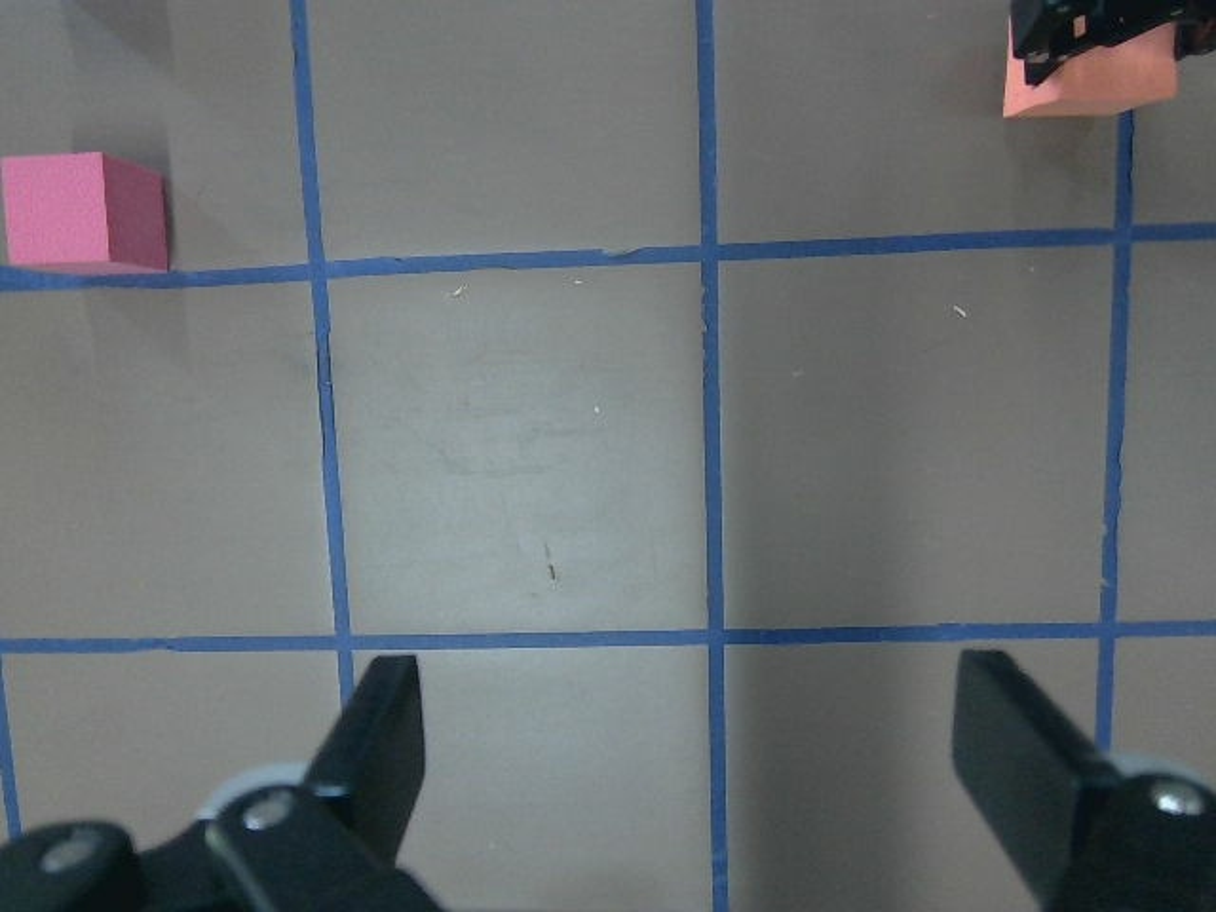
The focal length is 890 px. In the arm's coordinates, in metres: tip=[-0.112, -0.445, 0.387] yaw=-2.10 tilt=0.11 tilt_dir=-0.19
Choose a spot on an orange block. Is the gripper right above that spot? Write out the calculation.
Orange block: at (1108, 80)
Spot straight below the gripper: (680, 449)
Offset right in the picture ≈ 0.217 m
Offset up in the picture ≈ 0.192 m
Picture right, in the arm's axes = (cos(yaw), sin(yaw)) = (cos(-2.10), sin(-2.10)) = (-0.505, -0.863)
Picture up, in the arm's axes = (-sin(yaw), cos(yaw)) = (0.863, -0.505)
Move = offset right · picture right + offset up · picture up = 0.217 · (-0.505, -0.863) + 0.192 · (0.863, -0.505) = (0.056, -0.284) m
Goal = tip + move = (-0.112, -0.445) + (0.056, -0.284) = (-0.056, -0.729) m
Length of the move = √(0.056² + (-0.284)²) = 0.289 m
Lined up (within 0.02 m)? 0.289 ≥ 0.02, so no
